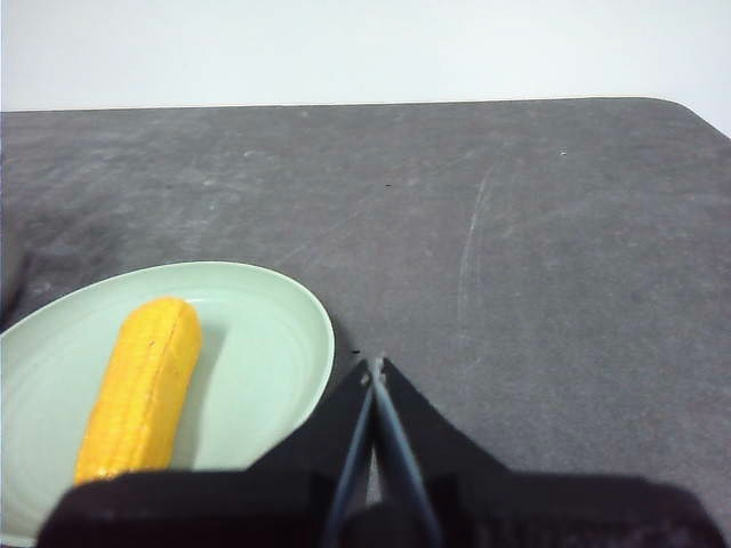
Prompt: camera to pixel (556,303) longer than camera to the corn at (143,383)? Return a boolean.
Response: true

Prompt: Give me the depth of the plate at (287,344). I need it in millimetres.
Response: 311 millimetres

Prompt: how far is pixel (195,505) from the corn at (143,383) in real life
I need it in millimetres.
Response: 213 millimetres

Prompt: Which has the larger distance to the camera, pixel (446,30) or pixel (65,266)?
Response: pixel (446,30)

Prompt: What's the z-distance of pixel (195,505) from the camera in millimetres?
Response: 53 millimetres

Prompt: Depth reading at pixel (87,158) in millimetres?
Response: 605 millimetres

